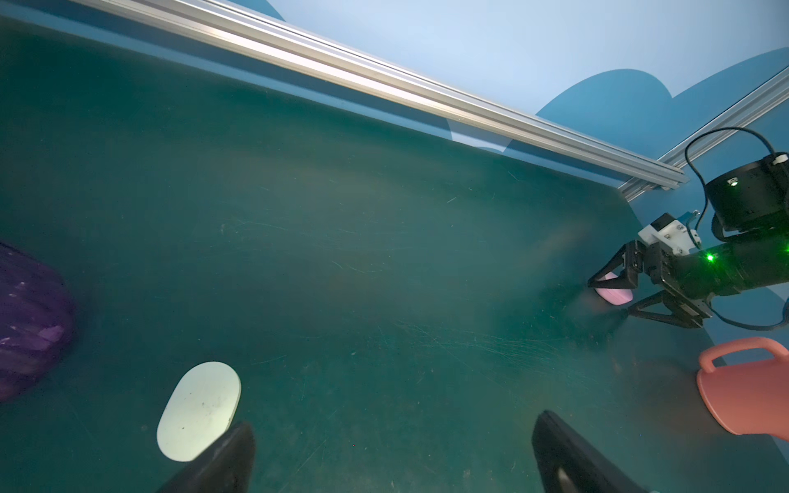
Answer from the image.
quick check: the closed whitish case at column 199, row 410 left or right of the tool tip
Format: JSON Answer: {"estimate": "left"}
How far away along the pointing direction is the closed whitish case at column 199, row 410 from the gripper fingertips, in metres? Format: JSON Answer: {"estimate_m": 0.064}
